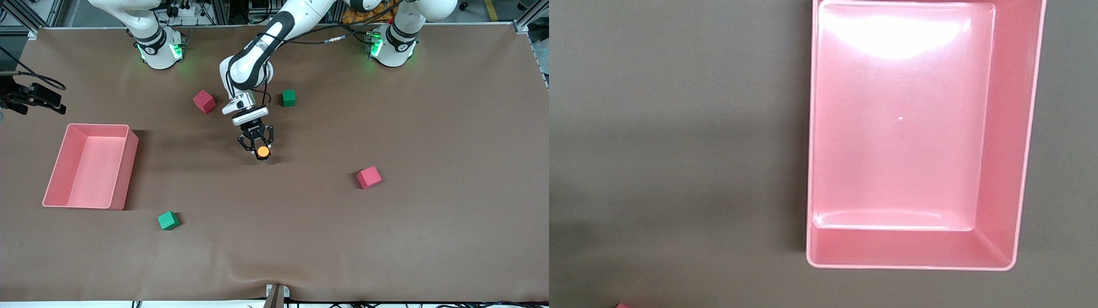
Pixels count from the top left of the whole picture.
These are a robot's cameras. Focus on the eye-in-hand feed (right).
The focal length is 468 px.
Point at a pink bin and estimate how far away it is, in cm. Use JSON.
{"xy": [1019, 113], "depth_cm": 51.6}
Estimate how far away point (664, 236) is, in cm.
64.2
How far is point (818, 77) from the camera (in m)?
0.59
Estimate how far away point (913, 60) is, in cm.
58.4
